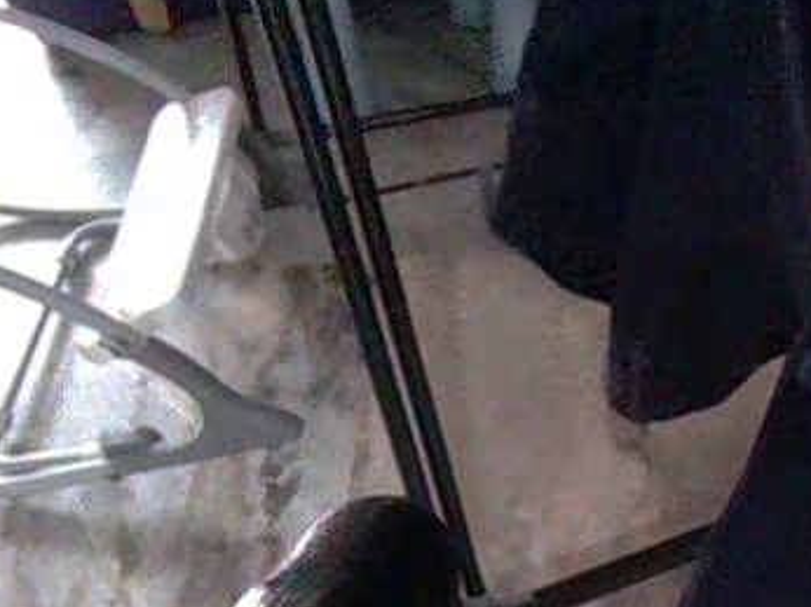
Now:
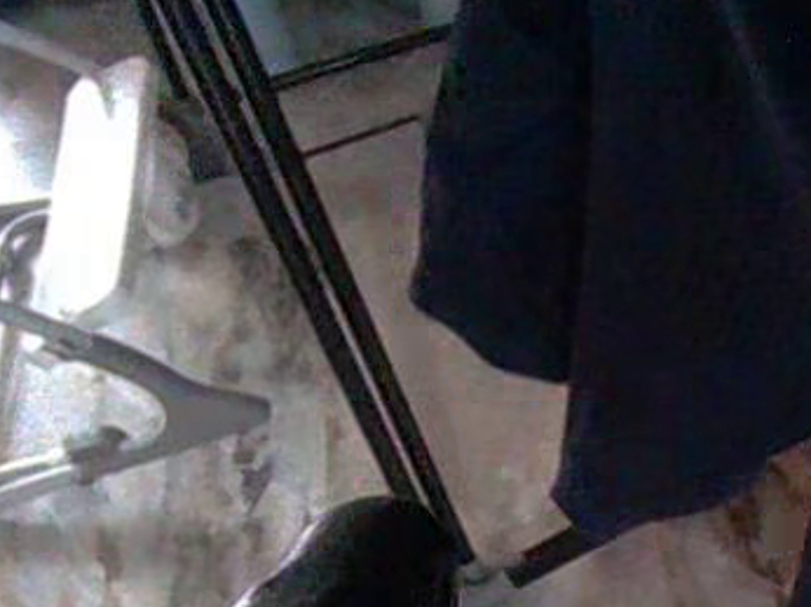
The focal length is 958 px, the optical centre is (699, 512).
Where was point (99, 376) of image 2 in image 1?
[143, 378]
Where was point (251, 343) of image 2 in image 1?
[292, 364]
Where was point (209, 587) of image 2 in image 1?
[220, 592]
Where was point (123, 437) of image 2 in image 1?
[157, 438]
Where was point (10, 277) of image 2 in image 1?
[72, 278]
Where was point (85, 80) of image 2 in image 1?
[173, 105]
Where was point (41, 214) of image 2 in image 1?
[111, 222]
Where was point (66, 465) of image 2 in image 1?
[99, 459]
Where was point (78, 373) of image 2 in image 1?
[124, 374]
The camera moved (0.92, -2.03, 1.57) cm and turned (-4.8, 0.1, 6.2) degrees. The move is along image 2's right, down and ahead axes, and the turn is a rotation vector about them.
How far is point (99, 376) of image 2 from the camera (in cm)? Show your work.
Same point in image 1: (143, 378)
Lens distortion: small
Corrected for the turn = (143, 378) rotated by (4.8, -0.1, -6.2) degrees = (118, 357)
Parallax in x = 118 - 99 = 19 px
Pixels from centre = 118 - 699 = -581 px
Depth = (focal length * move right - pixels from centre * move ahead) / parallax = (958 * 0.92 - (-581) * 1.57) / 19 = (881.36 - (-912.17)) / 19 = 1793.53 / 19 = 94.4 cm
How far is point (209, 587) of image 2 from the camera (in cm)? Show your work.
Same point in image 1: (220, 592)
Lens distortion: small
Corrected for the turn = (220, 592) rotated by (4.8, -0.1, -6.2) degrees = (228, 563)
Parallax in y = 563 - 587 = -24 px
Pixels from centre = 563 - 512 = 51 px
Depth = (focal length * move down - pixels from centre * move ahead) / parallax = (958 * (-2.03) - 51 * 1.57) / (-24) = (-1944.74 - 80.07) / (-24) = -2024.81 / (-24) = 84.4 cm
